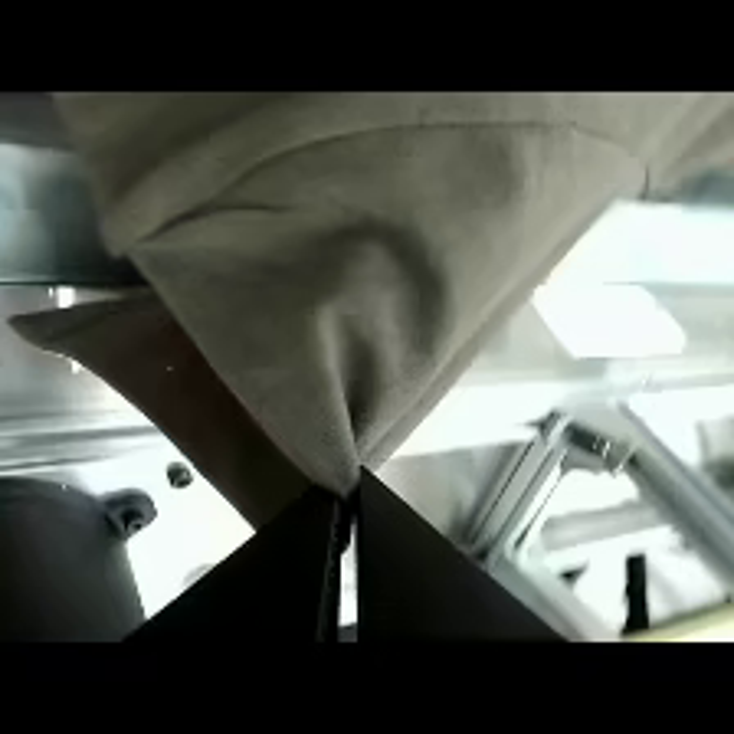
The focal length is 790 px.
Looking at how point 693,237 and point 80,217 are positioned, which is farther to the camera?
point 693,237

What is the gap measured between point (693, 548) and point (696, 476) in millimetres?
32

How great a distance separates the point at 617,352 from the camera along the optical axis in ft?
1.190

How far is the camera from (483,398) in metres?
0.336

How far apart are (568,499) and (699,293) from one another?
5.57 inches

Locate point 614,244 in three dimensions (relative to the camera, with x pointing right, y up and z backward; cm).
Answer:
(10.8, 5.4, -31.2)

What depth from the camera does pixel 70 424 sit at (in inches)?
10.01

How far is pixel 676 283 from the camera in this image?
0.349 metres

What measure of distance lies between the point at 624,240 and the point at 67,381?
0.712 feet

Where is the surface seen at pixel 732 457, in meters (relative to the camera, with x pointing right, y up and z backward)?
(0.241, -0.048, -0.487)

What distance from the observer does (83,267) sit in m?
0.220

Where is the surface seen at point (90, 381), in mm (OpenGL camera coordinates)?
(-80, -1, -250)

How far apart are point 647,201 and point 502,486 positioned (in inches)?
6.87

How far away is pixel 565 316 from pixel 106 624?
0.215 metres

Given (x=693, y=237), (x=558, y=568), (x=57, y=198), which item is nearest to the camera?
(x=57, y=198)

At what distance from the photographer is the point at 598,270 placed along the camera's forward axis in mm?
319

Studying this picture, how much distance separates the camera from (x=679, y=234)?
327mm

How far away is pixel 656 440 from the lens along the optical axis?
0.352m

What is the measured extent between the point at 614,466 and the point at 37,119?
0.897 feet

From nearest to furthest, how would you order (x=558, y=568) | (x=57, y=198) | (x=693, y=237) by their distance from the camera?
1. (x=57, y=198)
2. (x=693, y=237)
3. (x=558, y=568)

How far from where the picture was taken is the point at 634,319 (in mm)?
352

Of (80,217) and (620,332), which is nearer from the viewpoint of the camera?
(80,217)

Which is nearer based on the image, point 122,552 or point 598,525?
point 122,552
